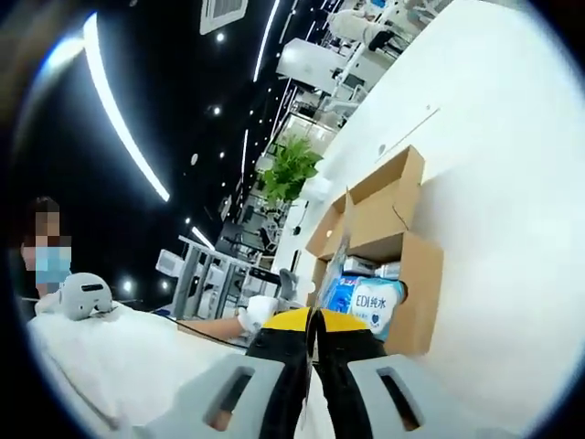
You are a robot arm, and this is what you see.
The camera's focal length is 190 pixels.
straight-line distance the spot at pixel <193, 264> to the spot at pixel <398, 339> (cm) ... 264
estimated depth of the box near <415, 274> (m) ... 0.20
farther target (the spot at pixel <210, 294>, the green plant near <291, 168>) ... spot at pixel <210, 294>
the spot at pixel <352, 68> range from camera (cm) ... 224
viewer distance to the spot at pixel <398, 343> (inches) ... 7
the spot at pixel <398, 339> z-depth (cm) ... 17
